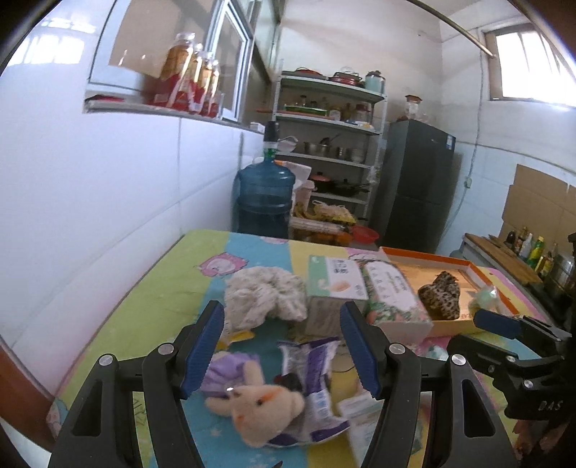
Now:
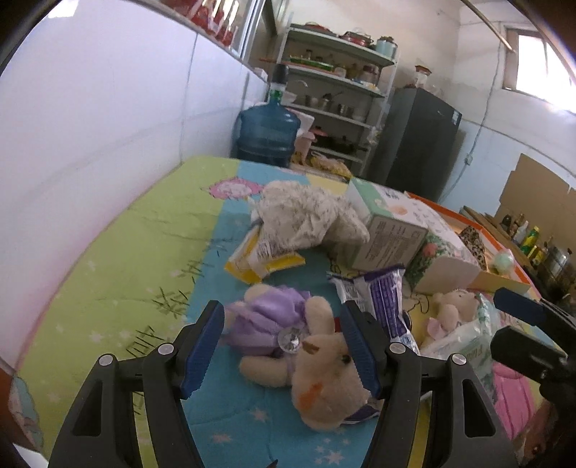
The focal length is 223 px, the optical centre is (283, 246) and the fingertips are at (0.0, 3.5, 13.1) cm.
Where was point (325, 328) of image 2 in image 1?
[255, 382]
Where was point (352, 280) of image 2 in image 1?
[300, 346]
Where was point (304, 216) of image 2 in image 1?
[252, 304]
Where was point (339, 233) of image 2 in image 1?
[279, 315]
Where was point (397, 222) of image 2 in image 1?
[334, 299]
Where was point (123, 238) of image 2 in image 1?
[134, 310]
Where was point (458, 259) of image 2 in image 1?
[399, 322]
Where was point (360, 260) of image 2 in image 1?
[310, 328]
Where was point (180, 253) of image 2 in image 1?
[174, 325]
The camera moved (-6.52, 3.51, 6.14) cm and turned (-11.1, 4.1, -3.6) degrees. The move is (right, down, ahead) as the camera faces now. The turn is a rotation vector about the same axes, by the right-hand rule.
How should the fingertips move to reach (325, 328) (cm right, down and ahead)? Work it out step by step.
Match in image 1: (255, 382)
Lens distortion: too large to triangulate
Estimated depth ≈ 11.4 cm
Right of the camera ≈ 2.3 cm
Down from the camera ≈ 4.5 cm
From the fingertips = (right, down, depth) - fingertips = (2.3, 4.5, 11.4) - (0.0, 3.5, 13.1) = (2.3, 1.0, -1.7) cm
If I closed now, would that point be between the fingertips? maybe
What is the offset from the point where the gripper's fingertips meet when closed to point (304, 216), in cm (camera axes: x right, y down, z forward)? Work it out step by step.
Match in image 1: (252, 304)
Lens distortion: small
With the camera's turn undone = (252, 304) rotated by (11.1, -4.1, 3.6) degrees = (234, 258)
Parallax in x = 234 - 304 = -70 px
Pixels from centre = 234 - 283 = -49 px
Depth = (focal length · move right - pixels from centre · move ahead) / parallax = (223 · (-6.52) - (-49) · 6.14) / (-70) = (-1453.96 - (-300.86)) / (-70) = -1153.1 / (-70) = 16.5 cm
Right of the camera = (x - centre x) · depth / focal length = (304 - 283) · 16.5 / 223 = 1.6 cm
Down from the camera = (y - centre y) · depth / focal length = (216 - 246) · 16.5 / 223 = -2.2 cm
From the fingertips = (right, down, depth) - fingertips = (1.6, -2.2, 16.5) - (0.0, 3.5, 13.1) = (1.6, -5.7, 3.4) cm
If I closed now, would that point be between the fingertips? no
